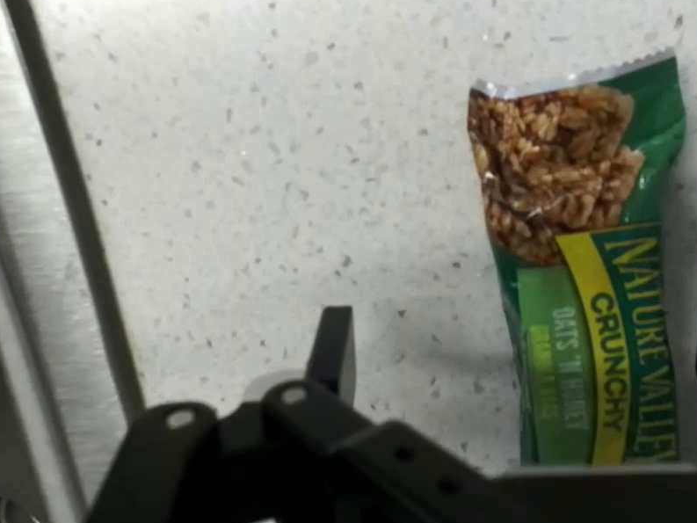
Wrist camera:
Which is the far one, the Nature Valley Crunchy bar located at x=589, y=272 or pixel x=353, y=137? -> pixel x=353, y=137
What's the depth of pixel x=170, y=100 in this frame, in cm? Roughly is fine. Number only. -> 18
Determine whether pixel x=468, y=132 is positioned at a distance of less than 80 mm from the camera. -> No.
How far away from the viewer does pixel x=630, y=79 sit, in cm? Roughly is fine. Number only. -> 14
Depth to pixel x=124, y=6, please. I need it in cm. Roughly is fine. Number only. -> 18
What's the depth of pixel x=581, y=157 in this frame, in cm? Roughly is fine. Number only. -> 15
